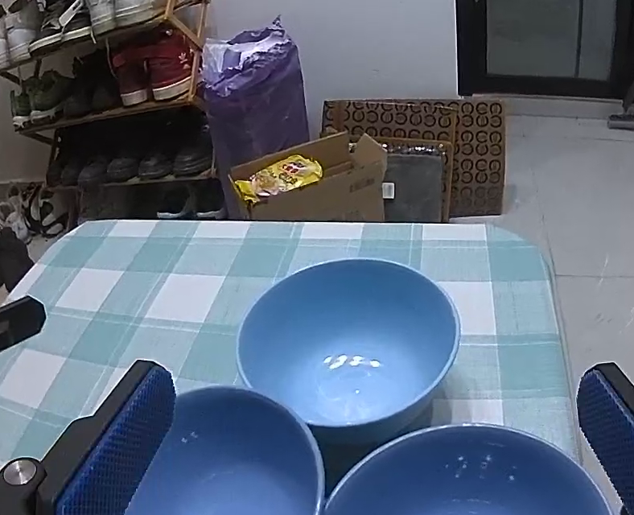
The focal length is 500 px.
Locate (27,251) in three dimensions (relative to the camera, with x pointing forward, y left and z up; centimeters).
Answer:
(151.9, 101.9, 0.8)

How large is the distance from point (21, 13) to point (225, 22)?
1.962ft

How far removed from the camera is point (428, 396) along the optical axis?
312mm

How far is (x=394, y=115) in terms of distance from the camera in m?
1.257

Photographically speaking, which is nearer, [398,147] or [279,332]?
[279,332]

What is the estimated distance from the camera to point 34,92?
122.9 centimetres

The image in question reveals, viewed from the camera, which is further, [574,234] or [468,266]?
[574,234]

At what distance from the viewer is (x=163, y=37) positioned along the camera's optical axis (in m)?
1.093

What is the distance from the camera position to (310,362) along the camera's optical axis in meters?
0.439

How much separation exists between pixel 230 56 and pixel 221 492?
0.943m

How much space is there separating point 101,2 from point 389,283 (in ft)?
3.366

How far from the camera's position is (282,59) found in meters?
1.064

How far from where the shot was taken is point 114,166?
132.8cm

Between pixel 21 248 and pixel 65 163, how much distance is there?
1.106ft

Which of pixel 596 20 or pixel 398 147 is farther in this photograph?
pixel 596 20

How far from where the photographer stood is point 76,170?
1377 mm

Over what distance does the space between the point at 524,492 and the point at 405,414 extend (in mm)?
96

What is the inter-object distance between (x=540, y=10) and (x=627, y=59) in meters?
0.413

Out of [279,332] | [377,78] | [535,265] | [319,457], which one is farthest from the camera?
[377,78]

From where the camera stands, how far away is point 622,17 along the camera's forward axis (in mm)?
1475

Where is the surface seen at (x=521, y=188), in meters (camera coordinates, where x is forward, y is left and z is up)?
(1.419, -0.628, 0.210)

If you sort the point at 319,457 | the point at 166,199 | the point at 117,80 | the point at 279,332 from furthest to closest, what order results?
the point at 166,199
the point at 117,80
the point at 279,332
the point at 319,457

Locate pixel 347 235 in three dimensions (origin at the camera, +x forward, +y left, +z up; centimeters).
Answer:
(61.0, -3.8, 2.7)
